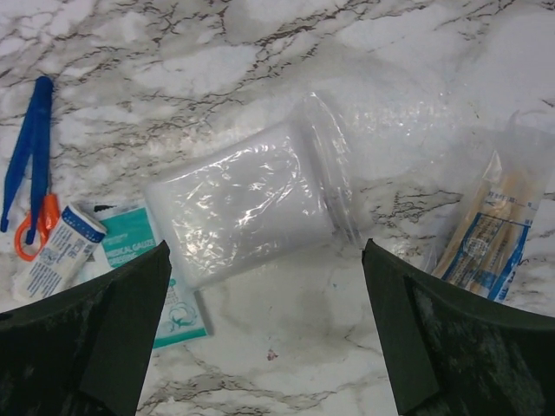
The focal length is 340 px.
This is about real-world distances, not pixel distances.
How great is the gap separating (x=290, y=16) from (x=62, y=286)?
0.727 feet

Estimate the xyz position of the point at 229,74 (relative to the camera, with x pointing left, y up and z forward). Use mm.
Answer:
(29, 79, 198)

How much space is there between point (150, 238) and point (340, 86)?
0.147 metres

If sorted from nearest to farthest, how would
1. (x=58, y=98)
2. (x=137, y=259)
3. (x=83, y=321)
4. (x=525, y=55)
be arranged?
1. (x=83, y=321)
2. (x=137, y=259)
3. (x=525, y=55)
4. (x=58, y=98)

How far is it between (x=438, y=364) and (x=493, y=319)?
0.068 ft

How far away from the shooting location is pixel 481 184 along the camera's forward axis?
0.190 m

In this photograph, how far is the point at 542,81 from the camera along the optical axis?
179mm

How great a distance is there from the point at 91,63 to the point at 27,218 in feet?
0.363

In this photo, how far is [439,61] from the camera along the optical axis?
18.3 centimetres

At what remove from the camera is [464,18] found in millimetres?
179

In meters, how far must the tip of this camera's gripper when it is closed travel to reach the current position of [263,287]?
0.074

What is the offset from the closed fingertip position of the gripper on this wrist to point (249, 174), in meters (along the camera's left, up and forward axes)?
(0.012, 0.041, 0.055)

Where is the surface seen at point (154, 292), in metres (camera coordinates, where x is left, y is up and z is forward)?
(0.048, -0.032, 0.131)

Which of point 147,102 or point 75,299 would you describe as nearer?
point 75,299

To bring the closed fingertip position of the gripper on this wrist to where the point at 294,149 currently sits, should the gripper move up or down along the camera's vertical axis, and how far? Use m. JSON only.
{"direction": "up", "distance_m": 0.055}

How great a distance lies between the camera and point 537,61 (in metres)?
0.178

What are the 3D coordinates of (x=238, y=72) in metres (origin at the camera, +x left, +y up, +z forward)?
(0.024, 0.080, 0.197)

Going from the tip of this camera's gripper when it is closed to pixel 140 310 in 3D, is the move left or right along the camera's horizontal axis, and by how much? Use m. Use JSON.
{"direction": "left", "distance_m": 0.042}

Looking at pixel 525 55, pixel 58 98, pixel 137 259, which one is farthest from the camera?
pixel 58 98

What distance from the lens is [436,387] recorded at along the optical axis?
0.083m

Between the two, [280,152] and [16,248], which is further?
[16,248]

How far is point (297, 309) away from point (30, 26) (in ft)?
0.794

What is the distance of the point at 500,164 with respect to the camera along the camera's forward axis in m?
0.186

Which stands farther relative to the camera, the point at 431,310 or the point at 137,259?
the point at 137,259

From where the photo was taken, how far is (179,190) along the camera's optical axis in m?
0.211

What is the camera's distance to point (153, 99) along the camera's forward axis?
206 mm

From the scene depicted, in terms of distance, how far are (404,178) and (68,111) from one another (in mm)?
212
